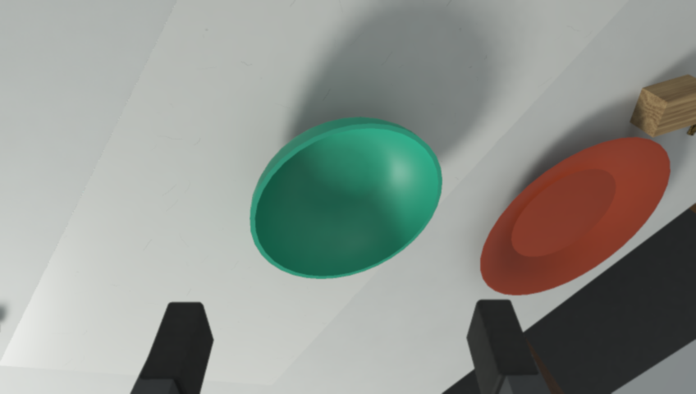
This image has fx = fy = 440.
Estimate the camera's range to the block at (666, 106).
Looking through the camera, the block at (666, 106) is about 32.6 centimeters away.
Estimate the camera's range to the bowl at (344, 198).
Looking through the camera, the bowl at (344, 198) is about 31.4 centimeters away.
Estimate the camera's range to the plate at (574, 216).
Looking through the camera, the plate at (574, 216) is about 42.0 centimeters away.
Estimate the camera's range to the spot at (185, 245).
Looking through the camera, the spot at (185, 245) is about 30.3 centimeters away.
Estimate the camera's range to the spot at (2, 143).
Looking through the camera, the spot at (2, 143) is about 22.5 centimeters away.
